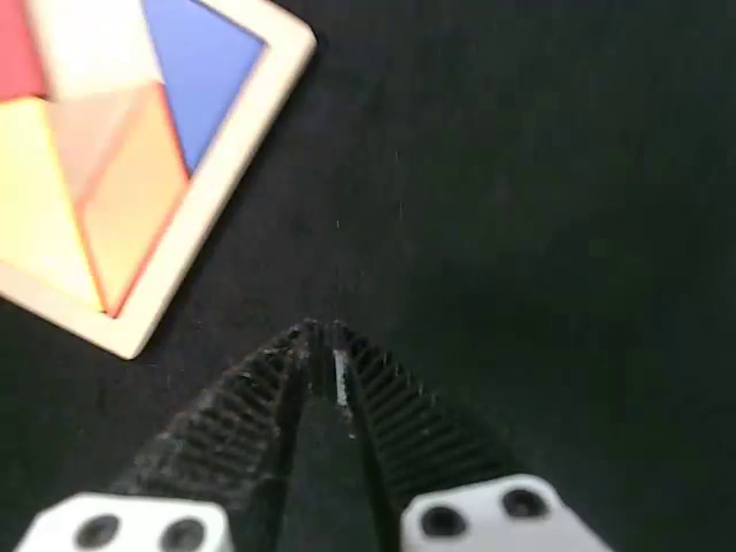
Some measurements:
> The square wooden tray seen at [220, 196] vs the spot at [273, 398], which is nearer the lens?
The spot at [273, 398]
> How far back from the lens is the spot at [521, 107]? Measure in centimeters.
About 18.6 cm
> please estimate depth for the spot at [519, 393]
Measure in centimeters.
About 19.5 cm
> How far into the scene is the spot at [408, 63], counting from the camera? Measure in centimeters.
About 18.1 cm
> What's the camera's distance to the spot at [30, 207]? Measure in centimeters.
About 17.2 cm
